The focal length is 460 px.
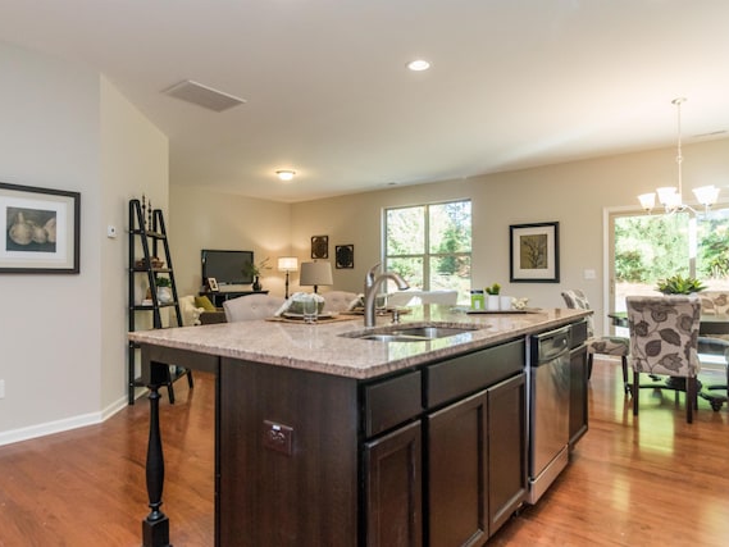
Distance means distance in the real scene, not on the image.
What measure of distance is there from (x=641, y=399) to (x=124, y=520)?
3948 mm

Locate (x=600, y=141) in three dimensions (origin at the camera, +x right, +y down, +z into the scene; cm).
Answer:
(254, -142, 495)

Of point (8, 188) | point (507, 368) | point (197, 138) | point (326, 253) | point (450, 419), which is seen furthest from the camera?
point (326, 253)

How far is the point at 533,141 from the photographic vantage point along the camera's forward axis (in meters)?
4.97

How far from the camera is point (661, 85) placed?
3475 millimetres

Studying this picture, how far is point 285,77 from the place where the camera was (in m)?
3.40

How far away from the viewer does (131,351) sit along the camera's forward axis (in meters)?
3.83

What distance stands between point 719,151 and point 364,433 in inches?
219

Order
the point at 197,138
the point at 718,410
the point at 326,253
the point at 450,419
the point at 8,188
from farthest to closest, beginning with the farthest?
the point at 326,253 → the point at 197,138 → the point at 718,410 → the point at 8,188 → the point at 450,419

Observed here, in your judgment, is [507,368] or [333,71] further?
[333,71]

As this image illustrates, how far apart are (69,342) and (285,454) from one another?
2.69m

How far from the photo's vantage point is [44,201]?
3.15 metres

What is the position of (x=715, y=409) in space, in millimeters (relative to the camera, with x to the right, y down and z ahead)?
(2756, 1066, 3586)

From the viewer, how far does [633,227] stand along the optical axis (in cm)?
545

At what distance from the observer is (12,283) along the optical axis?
3.04 metres

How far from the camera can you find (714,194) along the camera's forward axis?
12.7ft

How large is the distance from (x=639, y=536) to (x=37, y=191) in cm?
387

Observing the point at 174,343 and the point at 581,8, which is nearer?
the point at 174,343

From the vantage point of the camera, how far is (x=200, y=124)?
448 cm

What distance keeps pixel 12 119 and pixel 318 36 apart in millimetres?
2052

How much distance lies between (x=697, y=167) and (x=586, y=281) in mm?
1708

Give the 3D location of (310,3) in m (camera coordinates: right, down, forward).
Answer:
(-0.28, -1.43, 2.46)

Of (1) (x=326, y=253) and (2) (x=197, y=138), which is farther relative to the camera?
(1) (x=326, y=253)
